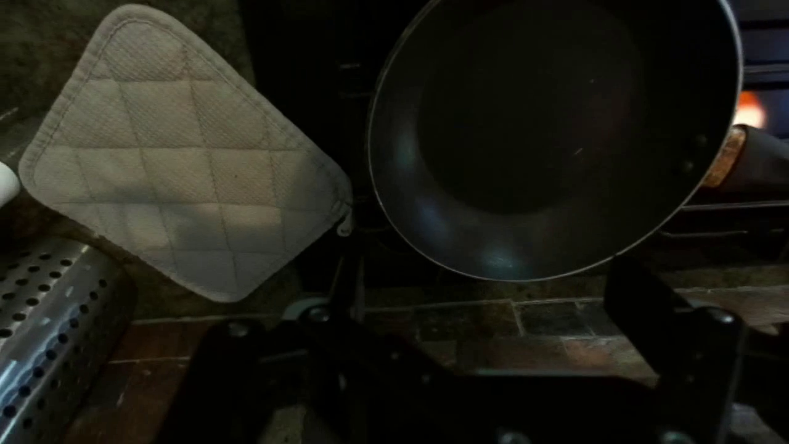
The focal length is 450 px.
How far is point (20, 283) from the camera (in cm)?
35.2
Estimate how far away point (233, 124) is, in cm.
32.5
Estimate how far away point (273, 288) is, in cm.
43.3
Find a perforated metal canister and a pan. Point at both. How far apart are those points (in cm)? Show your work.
Perforated metal canister: at (55, 327), depth ~ 34.7 cm
Pan: at (555, 123), depth ~ 28.1 cm
Difference across the image ~ 38.7 cm
Depth difference = 34.7 - 28.1 = 6.6 cm
Straight-line distance = sqrt(difference across the image**2 + depth difference**2) = sqrt(38.7**2 + 6.6**2) = 39.3 cm
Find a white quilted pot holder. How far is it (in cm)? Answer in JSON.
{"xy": [184, 166], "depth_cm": 34.7}
